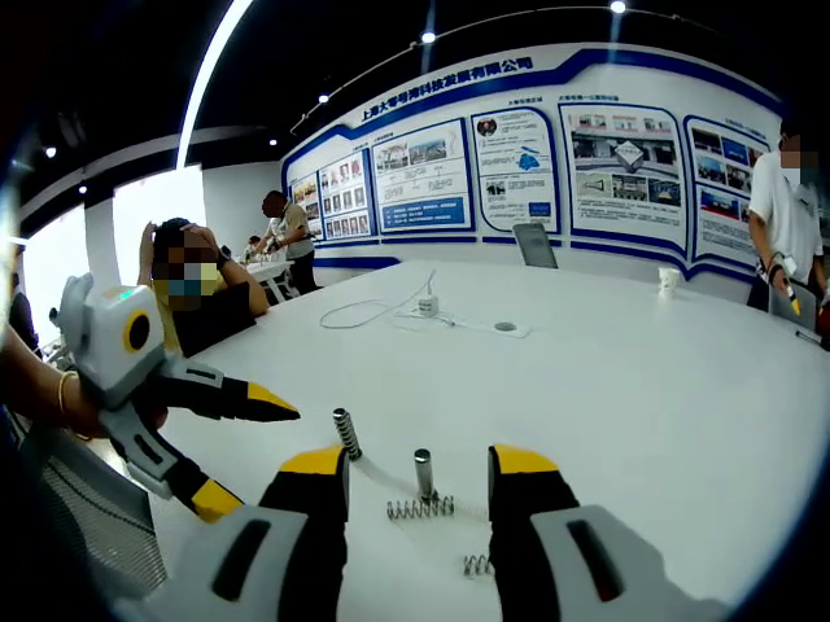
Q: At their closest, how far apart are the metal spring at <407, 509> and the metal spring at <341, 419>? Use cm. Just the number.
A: 6.1
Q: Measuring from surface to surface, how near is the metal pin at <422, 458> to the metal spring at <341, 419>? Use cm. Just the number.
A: 7.4
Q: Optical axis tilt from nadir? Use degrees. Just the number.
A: 71
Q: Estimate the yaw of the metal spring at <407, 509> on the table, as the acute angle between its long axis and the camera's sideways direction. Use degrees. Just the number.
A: 0
